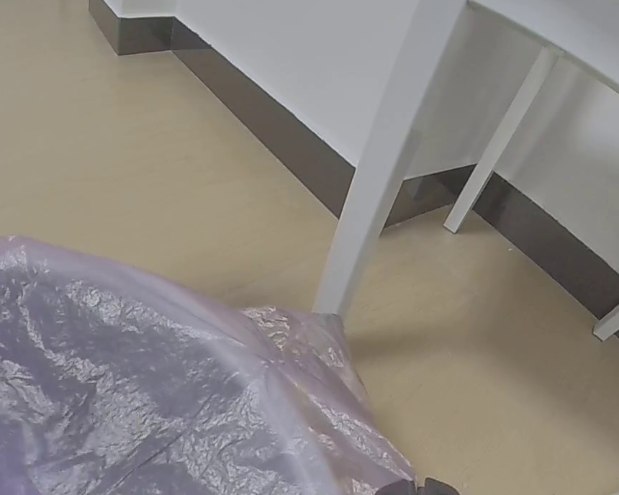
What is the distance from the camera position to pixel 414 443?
1.101ft

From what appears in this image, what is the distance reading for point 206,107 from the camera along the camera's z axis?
0.754m

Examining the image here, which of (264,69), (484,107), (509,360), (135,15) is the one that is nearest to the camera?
(509,360)

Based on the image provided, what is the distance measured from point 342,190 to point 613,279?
1.574 feet

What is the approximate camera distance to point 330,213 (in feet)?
1.910

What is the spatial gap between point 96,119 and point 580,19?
755 mm

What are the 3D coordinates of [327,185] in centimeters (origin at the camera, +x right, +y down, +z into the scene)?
(2.6, -9.5, 57.2)

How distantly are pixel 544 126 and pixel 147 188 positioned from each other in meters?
0.630

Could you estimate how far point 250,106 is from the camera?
2.267ft

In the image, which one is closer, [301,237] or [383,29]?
[383,29]

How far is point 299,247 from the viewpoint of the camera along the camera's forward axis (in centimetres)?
51.5

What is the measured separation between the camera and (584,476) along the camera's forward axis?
0.311 metres

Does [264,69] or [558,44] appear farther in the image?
[264,69]

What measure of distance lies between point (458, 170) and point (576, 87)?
24.3 centimetres

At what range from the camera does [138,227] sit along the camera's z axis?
491 mm

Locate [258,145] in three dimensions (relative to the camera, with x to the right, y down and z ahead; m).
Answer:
(-0.095, -0.184, 0.686)

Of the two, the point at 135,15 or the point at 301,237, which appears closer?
the point at 301,237

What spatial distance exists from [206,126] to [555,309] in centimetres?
70.5

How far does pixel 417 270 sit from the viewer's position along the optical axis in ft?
1.733

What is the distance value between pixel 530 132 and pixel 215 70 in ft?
2.084

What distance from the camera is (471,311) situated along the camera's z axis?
48.7 cm

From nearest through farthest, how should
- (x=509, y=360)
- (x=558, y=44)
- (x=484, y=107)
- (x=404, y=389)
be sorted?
(x=558, y=44) < (x=404, y=389) < (x=509, y=360) < (x=484, y=107)

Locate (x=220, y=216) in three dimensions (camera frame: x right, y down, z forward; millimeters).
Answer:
(-124, -43, 530)
